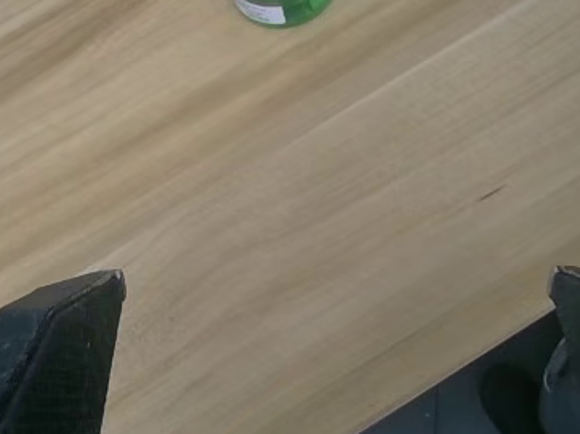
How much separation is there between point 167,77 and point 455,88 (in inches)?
4.61

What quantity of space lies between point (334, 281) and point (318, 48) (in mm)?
95

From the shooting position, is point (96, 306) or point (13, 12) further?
point (13, 12)

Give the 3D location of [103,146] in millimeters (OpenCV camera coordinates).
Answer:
(-77, -29, 262)

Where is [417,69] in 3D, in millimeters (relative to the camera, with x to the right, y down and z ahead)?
(49, -57, 247)

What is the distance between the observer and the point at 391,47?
0.252m

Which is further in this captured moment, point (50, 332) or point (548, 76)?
point (548, 76)

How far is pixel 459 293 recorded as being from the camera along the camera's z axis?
0.728ft

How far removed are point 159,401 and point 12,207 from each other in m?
0.104

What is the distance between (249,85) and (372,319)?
0.106 meters

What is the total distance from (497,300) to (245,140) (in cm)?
11.2

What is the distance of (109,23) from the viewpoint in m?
0.281

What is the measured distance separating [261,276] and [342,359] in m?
0.042

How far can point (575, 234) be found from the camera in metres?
0.221

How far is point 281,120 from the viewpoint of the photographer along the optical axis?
251 millimetres

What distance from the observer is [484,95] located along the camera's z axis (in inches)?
9.43

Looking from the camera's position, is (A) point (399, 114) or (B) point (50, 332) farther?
(A) point (399, 114)

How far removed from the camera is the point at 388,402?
214 millimetres

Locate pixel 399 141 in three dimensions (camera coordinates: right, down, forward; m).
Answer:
(0.041, -0.028, 0.240)

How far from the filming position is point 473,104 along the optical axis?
239mm

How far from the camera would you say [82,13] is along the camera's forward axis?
0.285m
